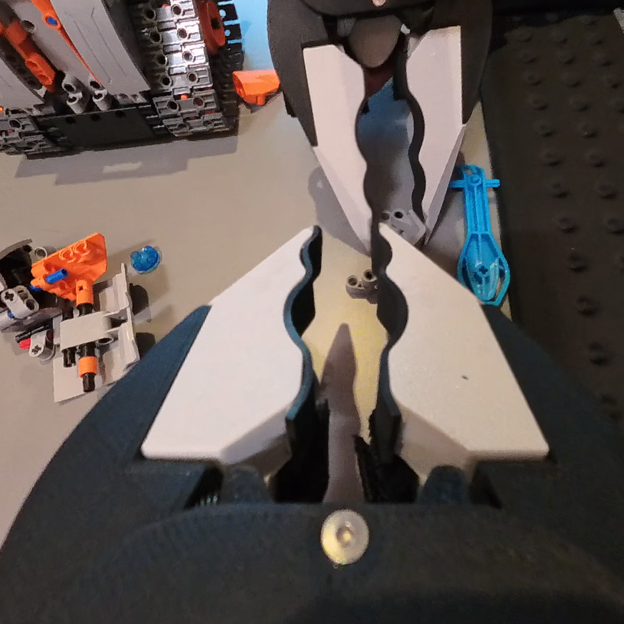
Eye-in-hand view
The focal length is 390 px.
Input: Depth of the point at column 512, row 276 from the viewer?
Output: 18.8 cm
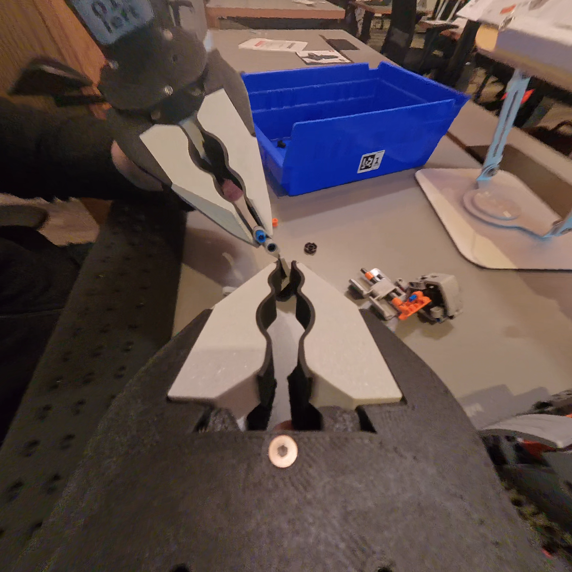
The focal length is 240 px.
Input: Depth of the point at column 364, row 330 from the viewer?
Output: 8.5 cm
